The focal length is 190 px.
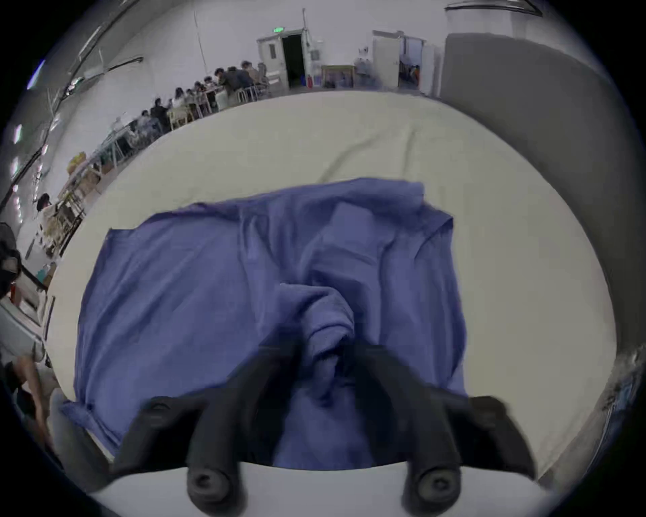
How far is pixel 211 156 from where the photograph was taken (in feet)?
1.170

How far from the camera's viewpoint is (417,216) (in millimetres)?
217

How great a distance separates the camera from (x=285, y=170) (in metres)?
0.269

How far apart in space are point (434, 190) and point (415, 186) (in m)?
0.030

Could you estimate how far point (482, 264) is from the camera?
158 millimetres

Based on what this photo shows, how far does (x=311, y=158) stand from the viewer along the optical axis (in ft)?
0.935

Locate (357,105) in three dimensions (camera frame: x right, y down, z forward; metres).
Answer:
(0.119, -0.533, 0.522)

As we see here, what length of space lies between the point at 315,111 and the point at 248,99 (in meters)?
5.099

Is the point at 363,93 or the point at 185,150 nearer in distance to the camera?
the point at 185,150

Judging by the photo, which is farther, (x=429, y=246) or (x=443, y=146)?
(x=443, y=146)

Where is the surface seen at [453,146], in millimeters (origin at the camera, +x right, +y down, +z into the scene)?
(294, -253, 318)

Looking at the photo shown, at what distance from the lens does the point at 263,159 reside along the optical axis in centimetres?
30.2

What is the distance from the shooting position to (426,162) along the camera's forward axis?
26.9cm

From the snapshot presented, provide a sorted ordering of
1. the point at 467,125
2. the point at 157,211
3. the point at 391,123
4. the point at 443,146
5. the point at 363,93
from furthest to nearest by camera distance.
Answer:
1. the point at 363,93
2. the point at 467,125
3. the point at 391,123
4. the point at 443,146
5. the point at 157,211

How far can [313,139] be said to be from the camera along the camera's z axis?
335mm

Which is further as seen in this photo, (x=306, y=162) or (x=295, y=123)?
(x=295, y=123)

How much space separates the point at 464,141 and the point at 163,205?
2.305 feet

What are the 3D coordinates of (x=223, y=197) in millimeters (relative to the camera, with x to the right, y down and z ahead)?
(-145, -89, 246)

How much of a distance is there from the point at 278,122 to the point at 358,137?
0.271 metres

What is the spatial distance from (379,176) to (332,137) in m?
0.169

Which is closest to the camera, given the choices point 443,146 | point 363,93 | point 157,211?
point 157,211

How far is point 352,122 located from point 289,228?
0.367 metres

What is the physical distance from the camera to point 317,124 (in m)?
0.396
